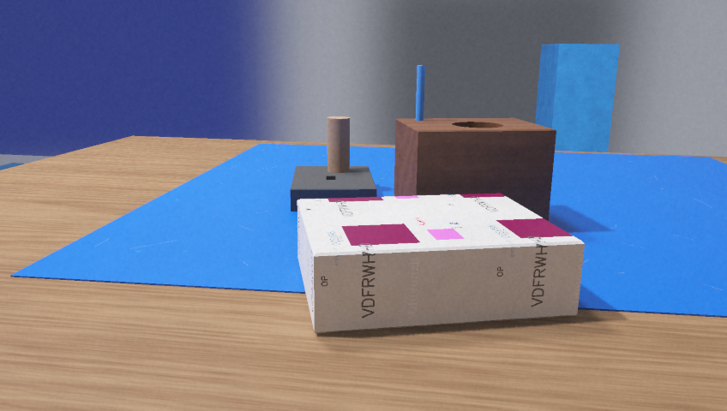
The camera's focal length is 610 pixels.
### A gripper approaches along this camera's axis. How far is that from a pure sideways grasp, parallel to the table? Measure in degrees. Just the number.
14

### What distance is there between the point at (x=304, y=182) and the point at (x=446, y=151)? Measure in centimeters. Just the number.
10

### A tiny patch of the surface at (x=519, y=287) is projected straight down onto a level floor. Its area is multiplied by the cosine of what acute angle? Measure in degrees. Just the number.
90

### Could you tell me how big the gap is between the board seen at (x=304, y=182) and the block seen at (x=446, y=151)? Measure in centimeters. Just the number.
1

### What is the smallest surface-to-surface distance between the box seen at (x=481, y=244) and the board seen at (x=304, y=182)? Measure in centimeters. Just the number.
8

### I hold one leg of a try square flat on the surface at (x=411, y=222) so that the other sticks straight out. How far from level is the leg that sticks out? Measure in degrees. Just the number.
90

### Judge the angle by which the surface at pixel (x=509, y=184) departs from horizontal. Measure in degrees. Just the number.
90

